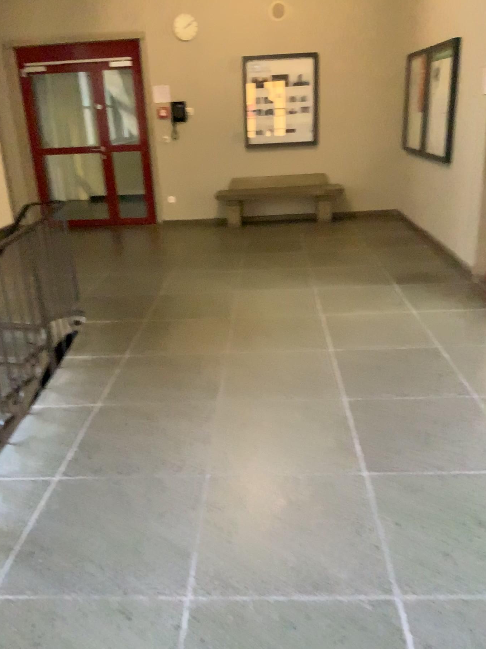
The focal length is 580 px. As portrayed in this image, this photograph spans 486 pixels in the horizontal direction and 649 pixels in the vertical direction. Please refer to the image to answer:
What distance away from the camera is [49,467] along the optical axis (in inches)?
105

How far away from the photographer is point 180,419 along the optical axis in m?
3.02

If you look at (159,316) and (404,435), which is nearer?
(404,435)

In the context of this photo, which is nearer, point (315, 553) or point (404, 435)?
point (315, 553)

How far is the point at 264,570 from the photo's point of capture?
202cm

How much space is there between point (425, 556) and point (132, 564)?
3.40 feet

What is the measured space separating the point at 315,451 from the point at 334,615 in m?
0.92

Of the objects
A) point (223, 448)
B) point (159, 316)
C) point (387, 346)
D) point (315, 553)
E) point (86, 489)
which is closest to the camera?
point (315, 553)

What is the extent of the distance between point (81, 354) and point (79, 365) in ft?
0.56

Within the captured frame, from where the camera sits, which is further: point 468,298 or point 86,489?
point 468,298

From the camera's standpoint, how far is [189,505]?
237 cm

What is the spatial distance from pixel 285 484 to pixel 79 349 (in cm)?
205

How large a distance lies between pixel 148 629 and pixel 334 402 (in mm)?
1597

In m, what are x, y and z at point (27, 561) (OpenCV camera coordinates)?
(-0.78, 0.86, 2.09)

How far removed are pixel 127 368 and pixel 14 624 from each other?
6.30 feet

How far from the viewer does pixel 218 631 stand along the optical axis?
1784 millimetres

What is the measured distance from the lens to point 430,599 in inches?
73.1

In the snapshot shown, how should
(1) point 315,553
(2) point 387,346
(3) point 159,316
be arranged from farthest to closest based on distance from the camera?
1. (3) point 159,316
2. (2) point 387,346
3. (1) point 315,553

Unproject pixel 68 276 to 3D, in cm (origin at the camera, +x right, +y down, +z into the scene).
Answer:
(-123, -34, 405)

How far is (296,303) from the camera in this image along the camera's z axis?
4610mm

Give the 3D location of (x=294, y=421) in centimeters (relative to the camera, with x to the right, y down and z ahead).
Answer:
(26, 50, 294)

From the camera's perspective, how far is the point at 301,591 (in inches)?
75.3

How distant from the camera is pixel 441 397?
309cm
